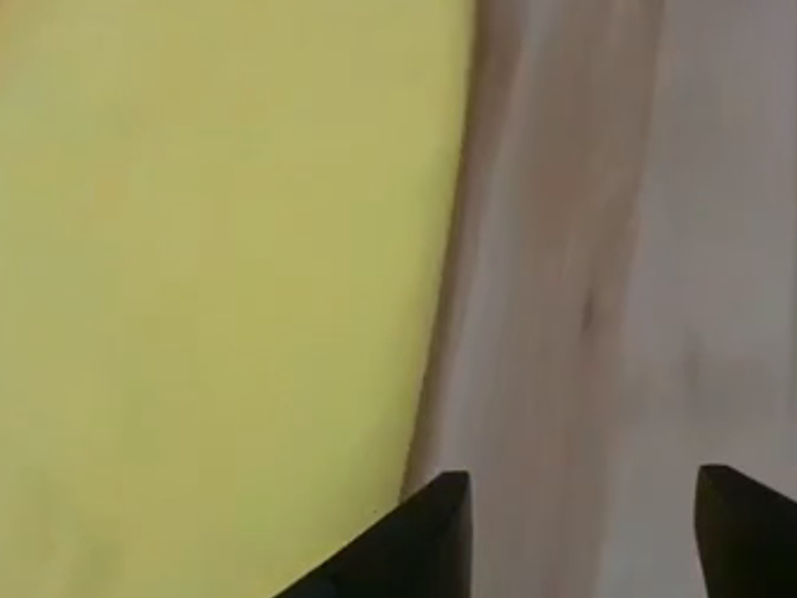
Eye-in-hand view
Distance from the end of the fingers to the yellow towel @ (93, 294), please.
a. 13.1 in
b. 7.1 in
b
